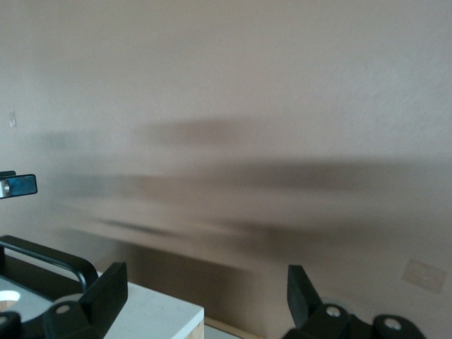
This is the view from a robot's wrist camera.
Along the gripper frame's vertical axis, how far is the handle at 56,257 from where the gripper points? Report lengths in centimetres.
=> down by 2.6
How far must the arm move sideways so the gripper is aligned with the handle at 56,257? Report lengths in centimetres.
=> left by 13.9
